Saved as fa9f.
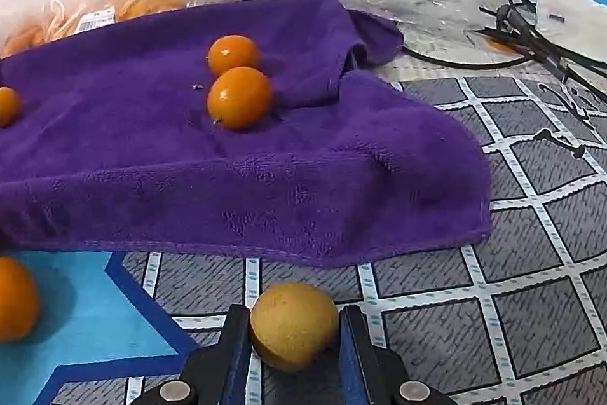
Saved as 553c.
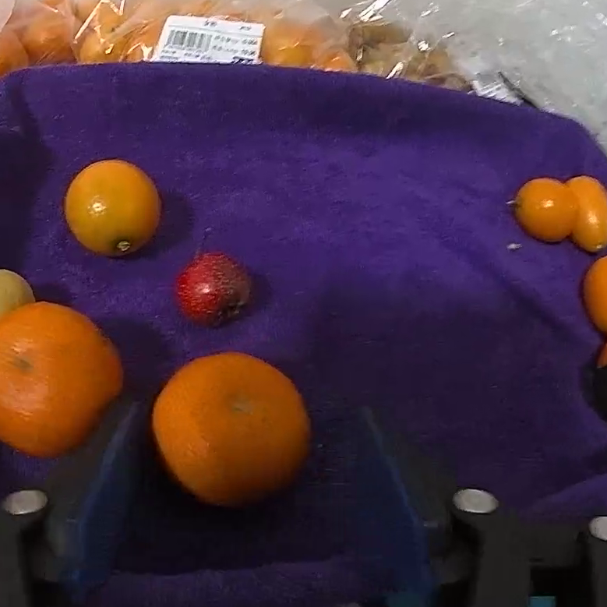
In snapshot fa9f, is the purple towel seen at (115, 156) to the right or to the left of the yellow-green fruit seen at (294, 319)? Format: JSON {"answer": "left"}
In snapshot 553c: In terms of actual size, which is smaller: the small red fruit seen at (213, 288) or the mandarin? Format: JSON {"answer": "small red fruit"}
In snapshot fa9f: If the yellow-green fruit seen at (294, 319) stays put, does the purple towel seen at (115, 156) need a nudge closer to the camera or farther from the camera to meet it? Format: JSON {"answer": "closer"}
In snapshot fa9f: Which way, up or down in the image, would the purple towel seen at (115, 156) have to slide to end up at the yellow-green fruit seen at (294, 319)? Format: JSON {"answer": "down"}
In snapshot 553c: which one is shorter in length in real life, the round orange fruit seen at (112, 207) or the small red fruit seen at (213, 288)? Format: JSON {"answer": "small red fruit"}
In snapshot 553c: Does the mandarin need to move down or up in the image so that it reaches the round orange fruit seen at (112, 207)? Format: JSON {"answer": "up"}
